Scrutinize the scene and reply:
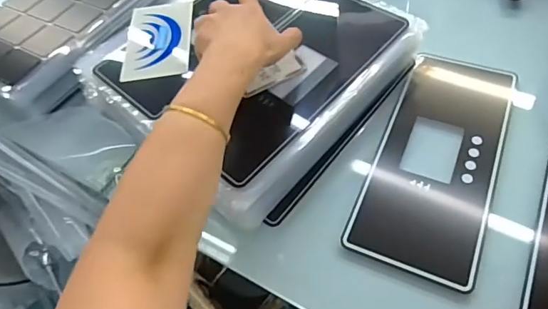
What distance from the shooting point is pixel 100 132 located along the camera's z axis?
60.6 centimetres

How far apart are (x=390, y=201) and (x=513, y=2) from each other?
1.277 ft

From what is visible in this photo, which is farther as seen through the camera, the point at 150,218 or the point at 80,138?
the point at 80,138

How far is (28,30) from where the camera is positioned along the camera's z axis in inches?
24.81

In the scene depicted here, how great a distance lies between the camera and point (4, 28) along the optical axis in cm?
64.1

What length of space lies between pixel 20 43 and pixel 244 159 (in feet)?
1.12

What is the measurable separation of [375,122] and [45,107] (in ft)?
1.35

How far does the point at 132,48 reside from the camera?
0.56 meters

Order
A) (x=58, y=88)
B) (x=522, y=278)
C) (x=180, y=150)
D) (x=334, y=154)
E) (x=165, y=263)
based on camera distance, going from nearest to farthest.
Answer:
(x=165, y=263)
(x=180, y=150)
(x=522, y=278)
(x=334, y=154)
(x=58, y=88)

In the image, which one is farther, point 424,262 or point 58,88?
point 58,88

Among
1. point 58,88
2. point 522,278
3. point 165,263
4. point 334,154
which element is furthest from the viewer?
point 58,88

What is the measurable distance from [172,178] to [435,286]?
0.874 feet

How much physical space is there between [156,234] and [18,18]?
1.661ft

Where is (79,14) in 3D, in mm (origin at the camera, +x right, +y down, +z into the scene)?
(-273, -199, 644)

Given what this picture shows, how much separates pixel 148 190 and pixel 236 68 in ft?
0.44

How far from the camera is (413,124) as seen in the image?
0.52 metres

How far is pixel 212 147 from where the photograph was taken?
1.206ft

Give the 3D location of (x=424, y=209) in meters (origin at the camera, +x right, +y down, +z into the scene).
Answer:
(0.158, 0.057, 0.468)

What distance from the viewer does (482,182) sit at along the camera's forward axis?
46.7 centimetres

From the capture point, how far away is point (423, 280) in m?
0.43

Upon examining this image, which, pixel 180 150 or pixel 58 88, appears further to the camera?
pixel 58 88

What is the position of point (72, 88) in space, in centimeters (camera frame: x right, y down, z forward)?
(-25.8, -8.7, 59.9)

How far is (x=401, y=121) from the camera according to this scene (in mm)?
528
